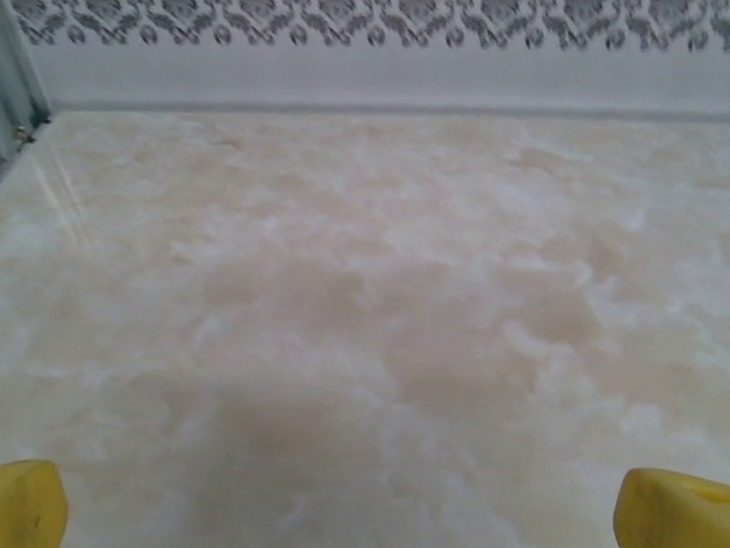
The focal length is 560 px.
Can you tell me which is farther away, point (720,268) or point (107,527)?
point (720,268)

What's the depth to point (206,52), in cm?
roughly 44.4 cm

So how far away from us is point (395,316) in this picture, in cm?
roughly 28.4 cm

